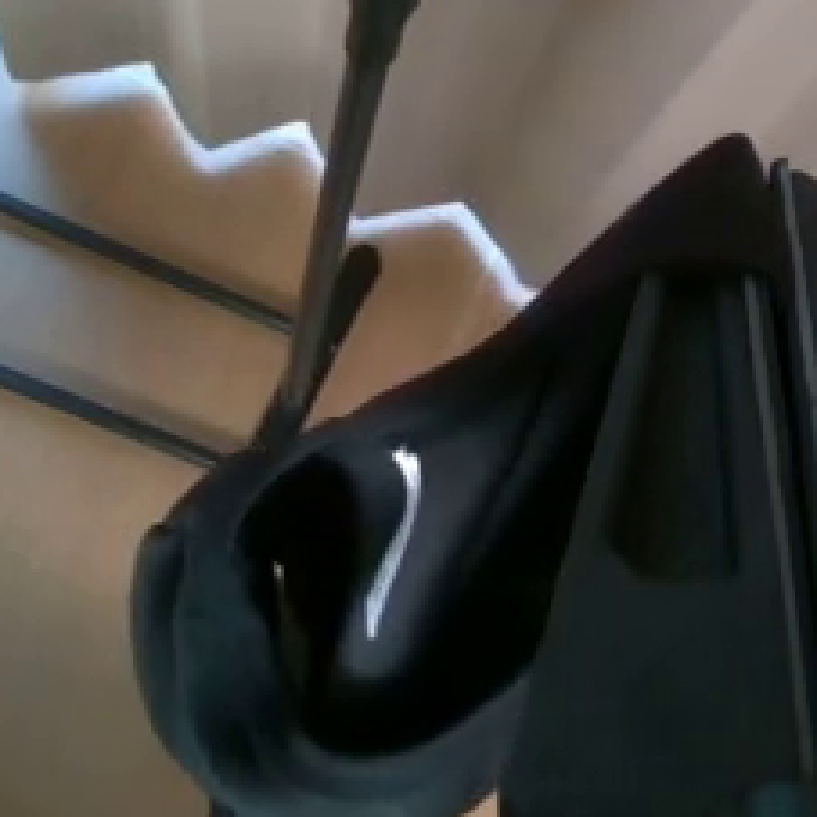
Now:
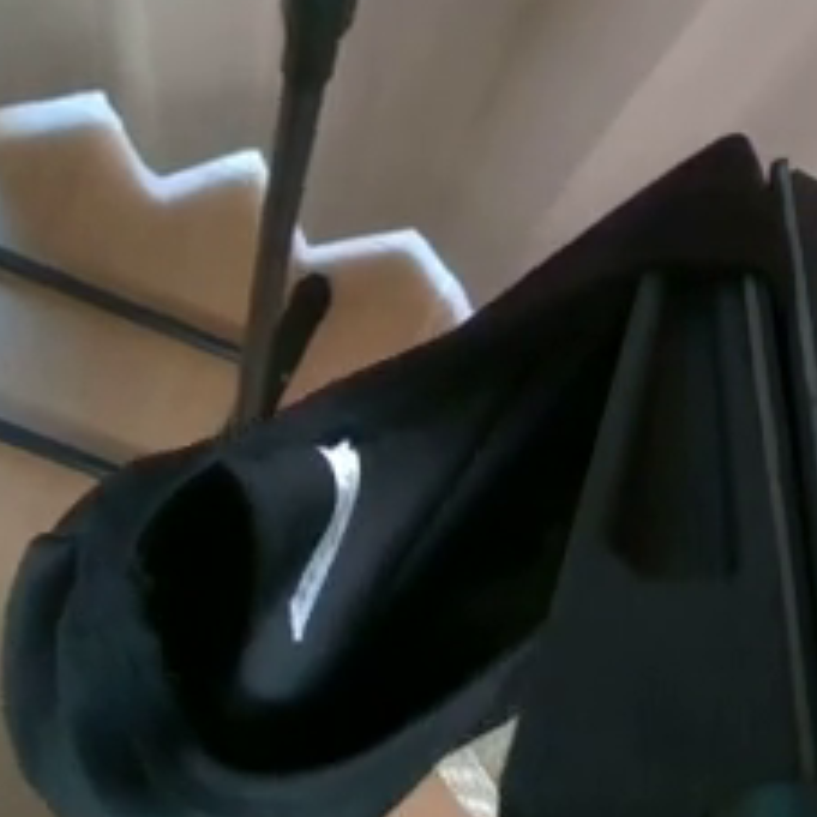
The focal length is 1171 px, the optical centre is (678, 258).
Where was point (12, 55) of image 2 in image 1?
[62, 26]
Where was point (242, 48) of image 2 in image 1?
[292, 22]
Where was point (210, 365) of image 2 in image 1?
[261, 335]
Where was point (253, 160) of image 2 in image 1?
[300, 132]
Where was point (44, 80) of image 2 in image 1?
[94, 52]
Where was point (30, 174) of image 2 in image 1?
[80, 144]
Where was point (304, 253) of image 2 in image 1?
[355, 226]
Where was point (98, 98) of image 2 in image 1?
[147, 70]
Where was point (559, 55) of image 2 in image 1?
[613, 32]
